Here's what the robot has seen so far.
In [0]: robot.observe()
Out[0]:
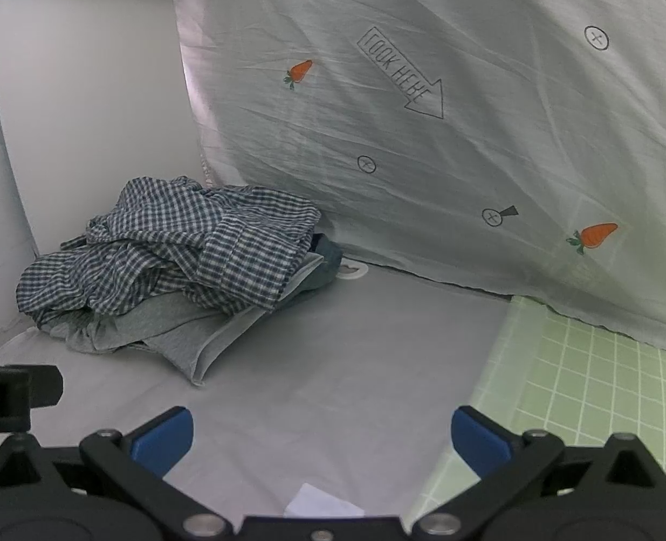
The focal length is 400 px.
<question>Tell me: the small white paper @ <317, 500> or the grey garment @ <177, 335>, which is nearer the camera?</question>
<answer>small white paper</answer>
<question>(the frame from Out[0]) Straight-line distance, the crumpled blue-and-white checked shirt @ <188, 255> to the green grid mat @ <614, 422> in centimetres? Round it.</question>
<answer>47</answer>
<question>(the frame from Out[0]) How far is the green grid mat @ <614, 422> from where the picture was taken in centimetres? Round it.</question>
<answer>29</answer>
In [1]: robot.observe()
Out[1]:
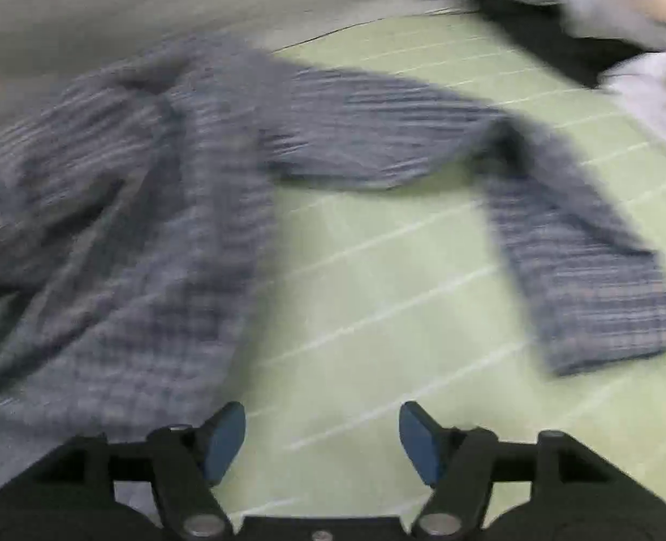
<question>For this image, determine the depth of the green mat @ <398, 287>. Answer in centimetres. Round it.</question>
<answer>18</answer>
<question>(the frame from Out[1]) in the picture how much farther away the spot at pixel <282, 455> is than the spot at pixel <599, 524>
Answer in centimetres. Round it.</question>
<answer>10</answer>
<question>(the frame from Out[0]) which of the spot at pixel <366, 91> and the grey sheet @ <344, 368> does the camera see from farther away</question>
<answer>spot at pixel <366, 91></answer>
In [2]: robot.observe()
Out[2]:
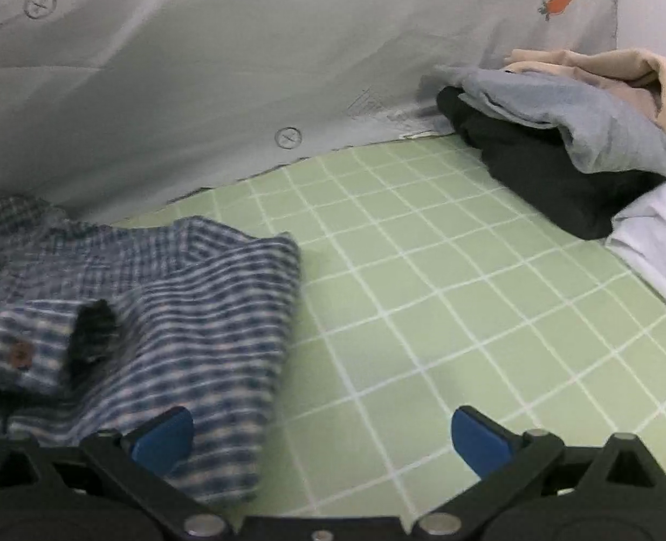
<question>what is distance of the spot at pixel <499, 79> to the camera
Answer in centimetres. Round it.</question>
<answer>32</answer>
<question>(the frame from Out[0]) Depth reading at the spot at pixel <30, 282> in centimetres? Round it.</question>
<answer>46</answer>
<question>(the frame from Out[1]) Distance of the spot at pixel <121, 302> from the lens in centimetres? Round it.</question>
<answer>19</answer>
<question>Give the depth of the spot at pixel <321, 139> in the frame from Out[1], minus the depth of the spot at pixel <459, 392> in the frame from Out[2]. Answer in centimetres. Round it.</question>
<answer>6</answer>
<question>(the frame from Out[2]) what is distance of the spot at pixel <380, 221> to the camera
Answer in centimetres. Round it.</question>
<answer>31</answer>
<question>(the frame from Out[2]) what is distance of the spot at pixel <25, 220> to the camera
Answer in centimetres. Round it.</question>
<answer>32</answer>
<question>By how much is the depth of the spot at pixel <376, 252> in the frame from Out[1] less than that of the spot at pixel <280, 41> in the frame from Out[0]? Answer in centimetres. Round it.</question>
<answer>34</answer>
